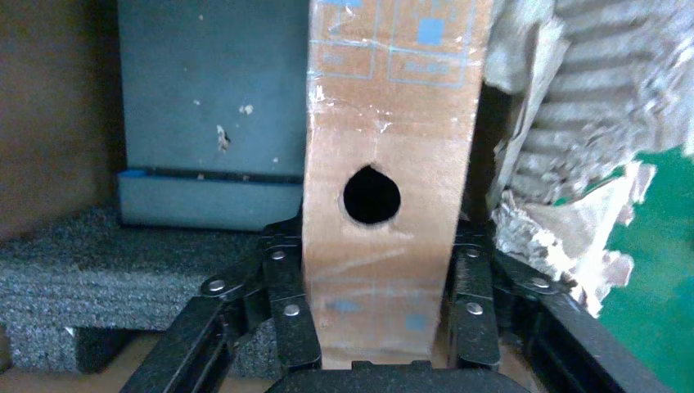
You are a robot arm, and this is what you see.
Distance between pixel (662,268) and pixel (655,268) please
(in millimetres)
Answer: 7
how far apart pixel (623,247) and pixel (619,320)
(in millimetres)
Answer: 71
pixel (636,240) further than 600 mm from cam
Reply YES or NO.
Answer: NO
